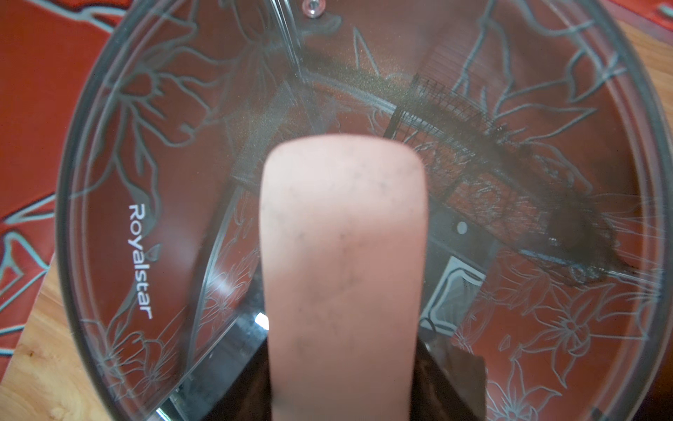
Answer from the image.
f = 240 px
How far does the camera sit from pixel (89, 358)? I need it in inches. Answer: 4.3 in.
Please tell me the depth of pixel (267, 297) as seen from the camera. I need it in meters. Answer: 0.068 m.
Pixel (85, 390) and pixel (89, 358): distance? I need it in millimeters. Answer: 206 mm.
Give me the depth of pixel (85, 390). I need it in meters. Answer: 0.230 m.
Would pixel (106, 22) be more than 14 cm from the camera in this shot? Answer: Yes.
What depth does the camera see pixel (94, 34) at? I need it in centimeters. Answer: 22.1 cm.
